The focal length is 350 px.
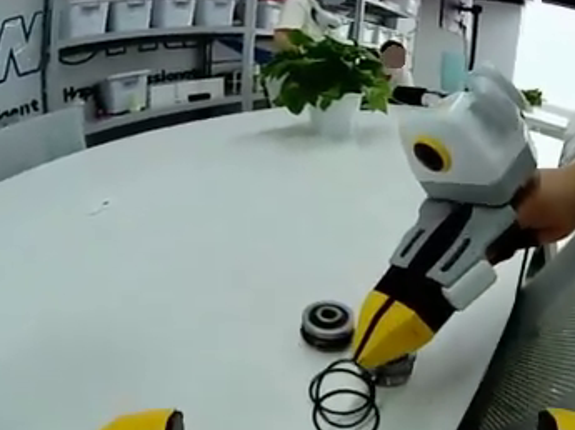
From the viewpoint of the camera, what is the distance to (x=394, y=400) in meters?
0.21

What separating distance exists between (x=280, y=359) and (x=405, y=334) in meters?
0.11

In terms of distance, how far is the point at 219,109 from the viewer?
3034 mm

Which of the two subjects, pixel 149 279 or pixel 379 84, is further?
pixel 379 84

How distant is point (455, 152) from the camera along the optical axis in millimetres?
184

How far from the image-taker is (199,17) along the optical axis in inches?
87.29

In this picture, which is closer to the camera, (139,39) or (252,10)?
(139,39)

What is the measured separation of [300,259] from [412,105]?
1885 mm

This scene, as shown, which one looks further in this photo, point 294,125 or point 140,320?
point 294,125

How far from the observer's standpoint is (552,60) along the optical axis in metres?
4.01

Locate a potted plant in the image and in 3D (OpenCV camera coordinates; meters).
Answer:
(332, 70), at (0.101, -0.381, 0.874)

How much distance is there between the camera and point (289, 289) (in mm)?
335

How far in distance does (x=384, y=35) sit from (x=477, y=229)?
442.7 centimetres

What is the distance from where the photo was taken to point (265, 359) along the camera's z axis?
0.834ft

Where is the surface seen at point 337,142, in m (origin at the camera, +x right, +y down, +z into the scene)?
(0.125, -0.191, 0.910)

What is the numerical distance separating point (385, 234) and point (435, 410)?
263 millimetres

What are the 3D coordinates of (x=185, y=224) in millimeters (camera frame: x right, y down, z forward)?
(-141, 10, 473)

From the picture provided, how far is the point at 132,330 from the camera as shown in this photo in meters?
0.28
